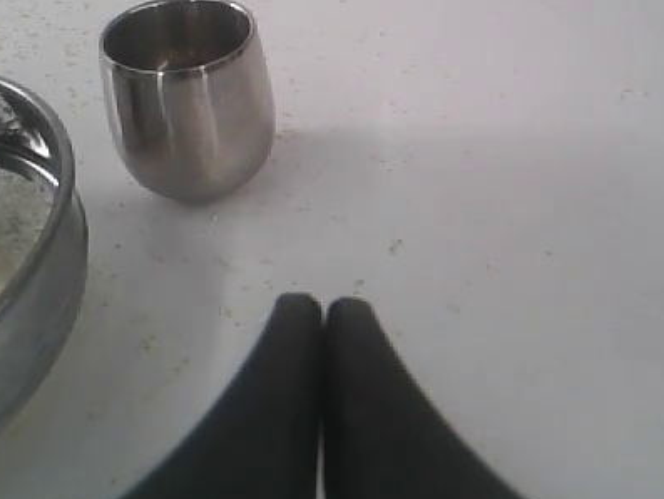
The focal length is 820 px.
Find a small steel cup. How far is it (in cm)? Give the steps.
Pixel: (188, 97)
Edges: (110, 114), (269, 84)
Apparent span = √((269 − 110)² + (114 − 84)²) = 162 px
True span ≈ 7.3 cm
Depth = focal length × true span ÷ apparent span = 820 × 7.3 ÷ 162 = 37.0 cm
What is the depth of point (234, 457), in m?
0.07
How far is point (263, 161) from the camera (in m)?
0.40
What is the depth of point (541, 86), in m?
0.45
